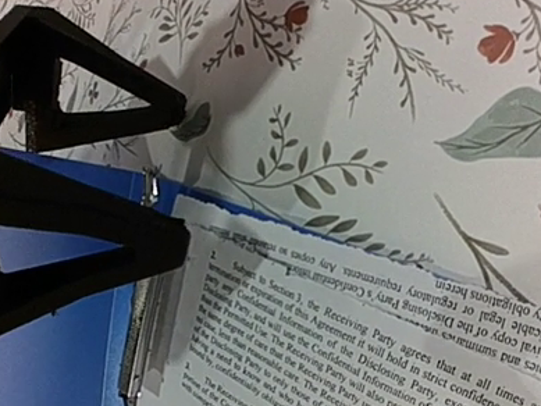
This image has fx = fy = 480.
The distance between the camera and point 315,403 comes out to 5.7 inches.
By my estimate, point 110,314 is 8.7 inches from the camera.
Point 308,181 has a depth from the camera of 6.2 inches.
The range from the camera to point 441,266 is 4.9 inches.
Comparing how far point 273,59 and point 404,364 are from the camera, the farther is point 273,59.
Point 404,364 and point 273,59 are 4.6 inches apart.
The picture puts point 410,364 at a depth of 4.9 inches.
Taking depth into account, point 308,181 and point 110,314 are 5.0 inches apart.
